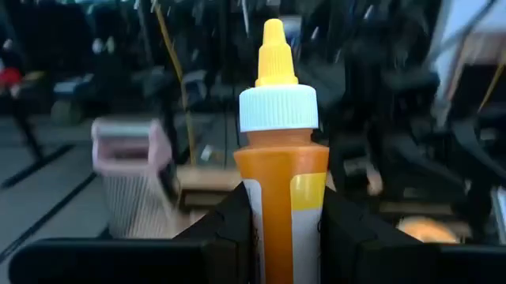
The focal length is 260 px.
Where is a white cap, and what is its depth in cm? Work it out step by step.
Pixel: (278, 106)
Endpoints: (277, 85), (279, 128)
Size in the image = √((279 − 277)² + (128 − 85)²) = 43 px
Real size ≈ 1.3 cm
Distance from the camera = focal length × real size / size in the image = 260 × 1.3 / 43 = 7.9 cm
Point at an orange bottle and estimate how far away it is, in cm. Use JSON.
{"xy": [281, 162], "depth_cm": 7.3}
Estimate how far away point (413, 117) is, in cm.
28.2
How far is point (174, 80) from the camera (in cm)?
205.6
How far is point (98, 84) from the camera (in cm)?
183.1
